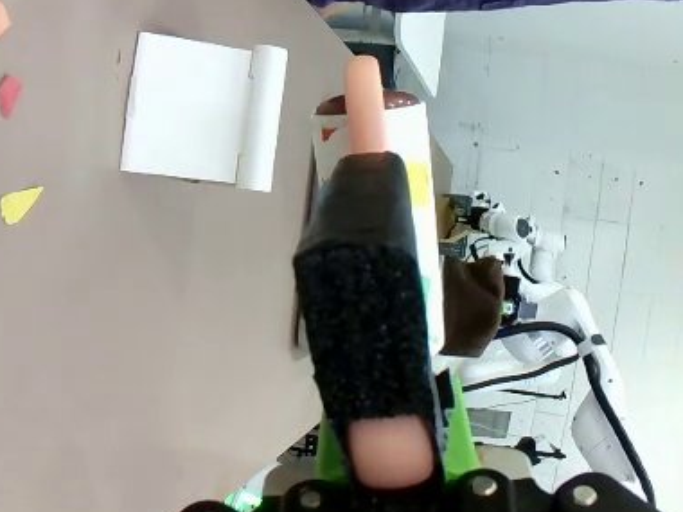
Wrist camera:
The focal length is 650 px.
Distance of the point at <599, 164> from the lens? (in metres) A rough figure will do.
3.87 m
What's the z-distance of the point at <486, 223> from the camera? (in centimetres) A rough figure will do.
241 cm
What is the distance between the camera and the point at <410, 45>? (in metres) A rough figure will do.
1.48 m
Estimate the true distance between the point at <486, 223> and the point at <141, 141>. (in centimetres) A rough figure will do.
207 cm
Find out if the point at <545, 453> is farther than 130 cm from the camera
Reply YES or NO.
YES
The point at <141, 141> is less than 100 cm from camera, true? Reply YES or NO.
YES
